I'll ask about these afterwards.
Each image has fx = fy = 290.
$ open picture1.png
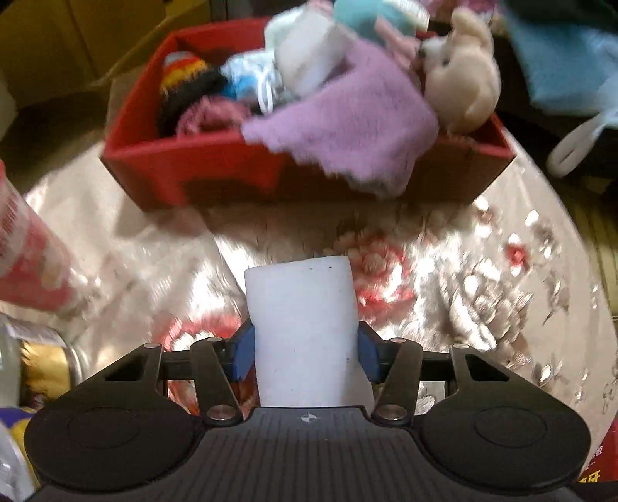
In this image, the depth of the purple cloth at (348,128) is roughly 138 millimetres.
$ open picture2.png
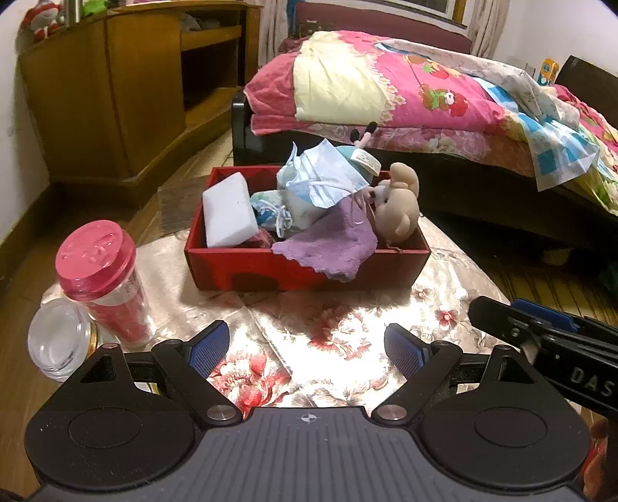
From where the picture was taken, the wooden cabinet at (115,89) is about 517 millimetres away.
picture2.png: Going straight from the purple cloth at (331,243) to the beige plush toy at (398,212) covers 87 millimetres.
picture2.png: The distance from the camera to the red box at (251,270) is 323 millimetres.
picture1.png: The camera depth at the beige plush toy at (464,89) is 143 millimetres.
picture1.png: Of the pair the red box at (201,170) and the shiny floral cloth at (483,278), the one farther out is the shiny floral cloth.
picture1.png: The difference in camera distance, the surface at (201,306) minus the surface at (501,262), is -27 millimetres.
